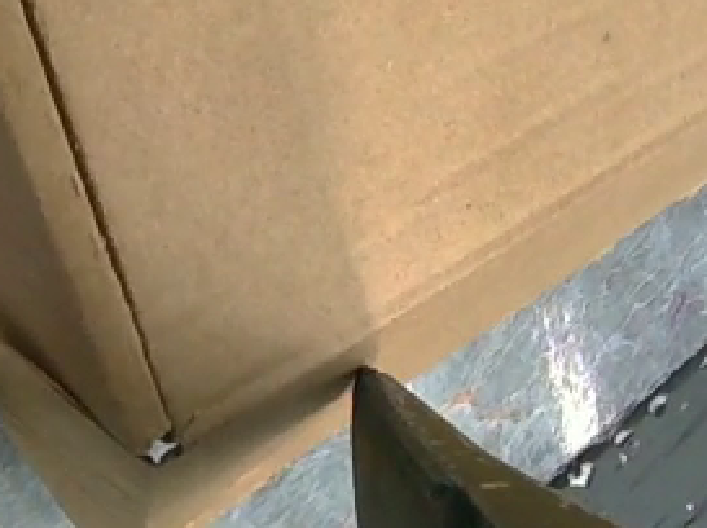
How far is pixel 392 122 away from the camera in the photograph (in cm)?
12.7

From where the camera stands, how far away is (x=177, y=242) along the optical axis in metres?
0.110

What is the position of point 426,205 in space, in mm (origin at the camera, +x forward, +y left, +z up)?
(134, -9, 7)

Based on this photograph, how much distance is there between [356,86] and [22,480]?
0.090 m

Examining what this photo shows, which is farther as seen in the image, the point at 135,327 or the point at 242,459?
the point at 242,459

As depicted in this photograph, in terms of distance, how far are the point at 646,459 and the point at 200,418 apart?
0.643 ft

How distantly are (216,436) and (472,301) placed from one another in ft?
0.152

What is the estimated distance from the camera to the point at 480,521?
94 millimetres

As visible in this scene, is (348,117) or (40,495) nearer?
(348,117)

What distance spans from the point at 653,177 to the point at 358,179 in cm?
6.4

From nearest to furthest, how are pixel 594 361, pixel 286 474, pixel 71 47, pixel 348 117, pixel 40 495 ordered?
pixel 71 47
pixel 348 117
pixel 40 495
pixel 286 474
pixel 594 361

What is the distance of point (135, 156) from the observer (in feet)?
0.342

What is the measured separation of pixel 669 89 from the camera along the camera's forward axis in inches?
6.36

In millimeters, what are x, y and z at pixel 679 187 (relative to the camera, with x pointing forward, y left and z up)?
(183, -54, 13)

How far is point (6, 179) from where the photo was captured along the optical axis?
0.354 ft

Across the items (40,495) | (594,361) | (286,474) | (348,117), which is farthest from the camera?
(594,361)

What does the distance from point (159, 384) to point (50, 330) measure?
0.056 ft

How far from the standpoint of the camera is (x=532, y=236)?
15.1cm

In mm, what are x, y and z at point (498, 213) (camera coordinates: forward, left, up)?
(143, -19, 7)

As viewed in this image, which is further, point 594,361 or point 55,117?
point 594,361

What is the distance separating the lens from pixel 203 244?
0.112 meters

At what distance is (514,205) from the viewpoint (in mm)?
145
